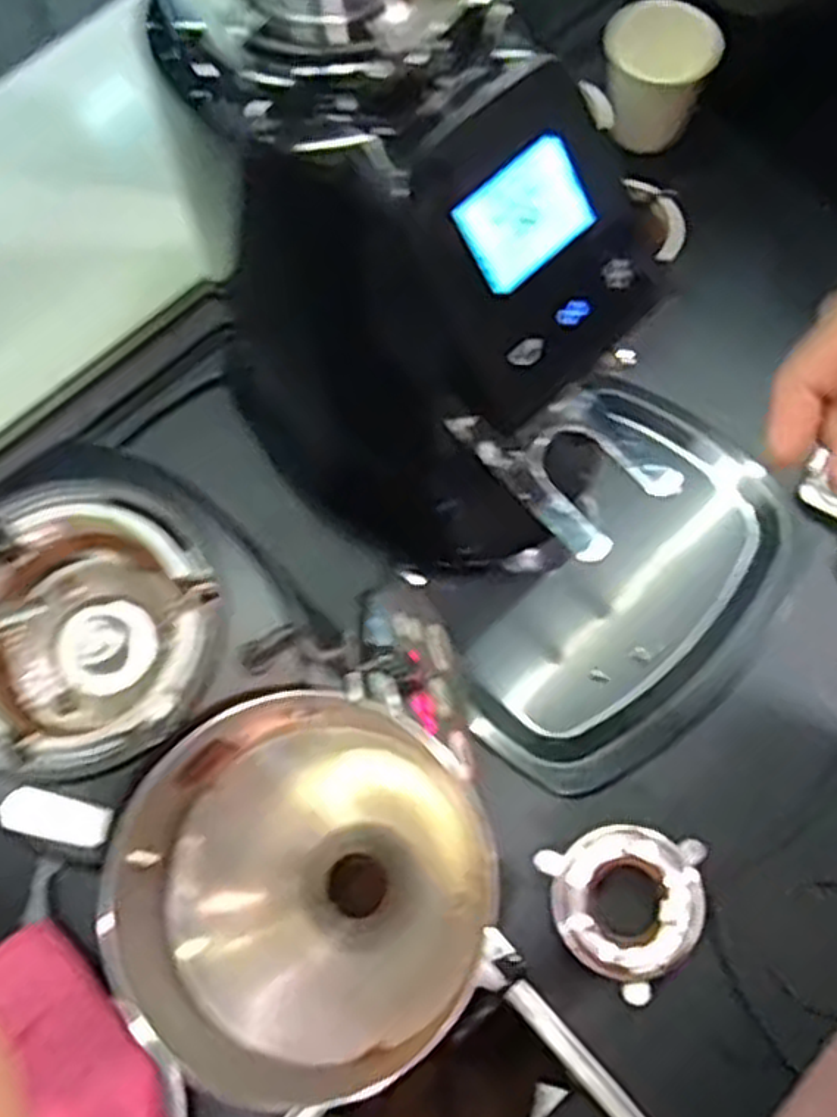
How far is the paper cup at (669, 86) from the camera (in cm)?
67.5
